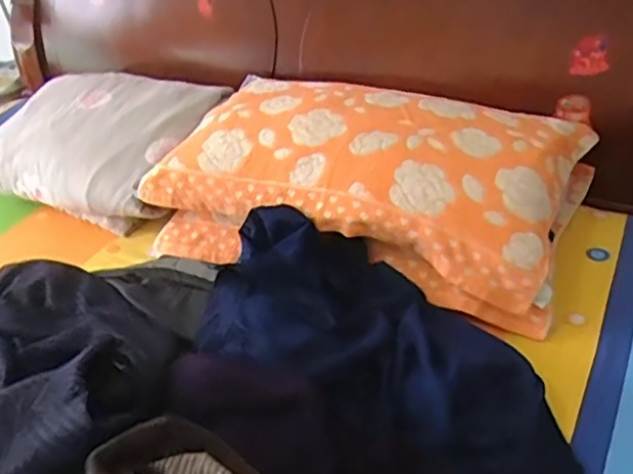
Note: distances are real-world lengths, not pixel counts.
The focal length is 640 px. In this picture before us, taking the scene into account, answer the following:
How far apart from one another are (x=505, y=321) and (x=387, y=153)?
31.3 centimetres

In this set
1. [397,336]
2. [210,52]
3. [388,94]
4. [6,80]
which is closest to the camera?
[397,336]

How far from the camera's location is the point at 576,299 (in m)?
1.009

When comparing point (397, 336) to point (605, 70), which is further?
point (605, 70)

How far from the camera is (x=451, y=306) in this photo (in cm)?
100.9

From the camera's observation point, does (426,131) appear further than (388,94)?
No

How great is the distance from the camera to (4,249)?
1.276 meters

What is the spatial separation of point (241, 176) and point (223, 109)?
17.4cm

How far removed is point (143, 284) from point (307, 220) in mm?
277

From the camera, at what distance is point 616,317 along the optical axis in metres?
1.022

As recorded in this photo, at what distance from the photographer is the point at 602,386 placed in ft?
3.065

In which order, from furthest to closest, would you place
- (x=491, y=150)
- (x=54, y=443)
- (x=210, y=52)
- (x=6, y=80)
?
(x=6, y=80)
(x=210, y=52)
(x=491, y=150)
(x=54, y=443)

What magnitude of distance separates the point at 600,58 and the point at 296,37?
617mm

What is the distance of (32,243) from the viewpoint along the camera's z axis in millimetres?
1286

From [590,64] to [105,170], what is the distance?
0.924 metres

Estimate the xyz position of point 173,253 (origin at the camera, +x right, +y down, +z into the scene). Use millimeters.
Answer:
(-266, 31, 1192)

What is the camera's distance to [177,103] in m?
1.371

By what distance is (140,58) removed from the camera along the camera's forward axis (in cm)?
162.3

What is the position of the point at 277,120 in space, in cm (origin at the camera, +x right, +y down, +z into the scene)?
(-6.7, -20.1, 110.2)

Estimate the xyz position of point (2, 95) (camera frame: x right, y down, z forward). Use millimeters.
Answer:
(-883, -399, 1807)

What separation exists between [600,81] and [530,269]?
0.404m

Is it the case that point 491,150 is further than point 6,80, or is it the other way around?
point 6,80

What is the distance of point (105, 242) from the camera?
1.268 metres
